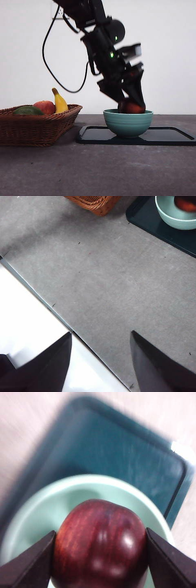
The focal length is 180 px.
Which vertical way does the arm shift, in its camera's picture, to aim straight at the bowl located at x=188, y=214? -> Up
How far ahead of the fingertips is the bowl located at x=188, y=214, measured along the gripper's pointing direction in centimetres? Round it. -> 30 centimeters
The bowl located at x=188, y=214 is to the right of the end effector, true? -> Yes
